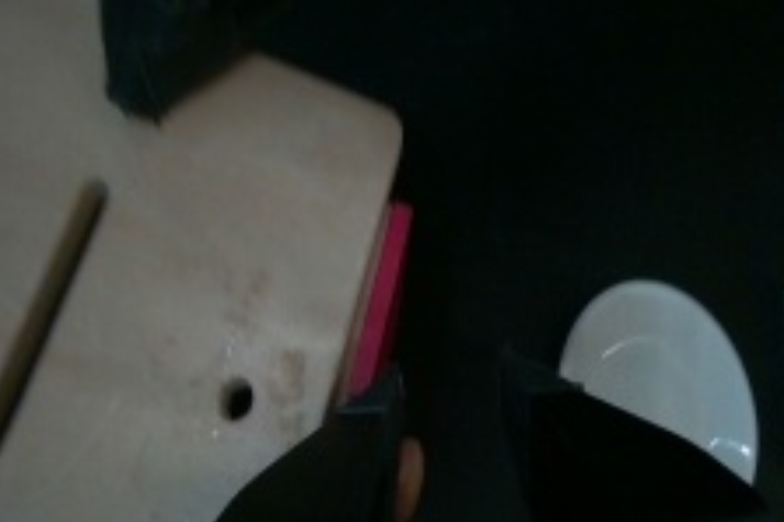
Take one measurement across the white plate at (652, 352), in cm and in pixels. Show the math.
Real size: about 8.8 cm
Edges: (582, 312), (752, 408)
Size in the image = sqrt((752 - 582)^2 + (408 - 312)^2) = 195 px
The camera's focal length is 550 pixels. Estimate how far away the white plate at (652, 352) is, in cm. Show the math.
Depth = focal length * real size / size in the image = 550 * 8.8 / 195 = 24.8 cm
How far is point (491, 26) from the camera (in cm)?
30.7
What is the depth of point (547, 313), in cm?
27.3
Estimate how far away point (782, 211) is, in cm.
30.4
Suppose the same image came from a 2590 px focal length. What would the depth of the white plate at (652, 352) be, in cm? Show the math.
Depth = focal length * real size / size in the image = 2590 * 8.8 / 195 = 116.9 cm
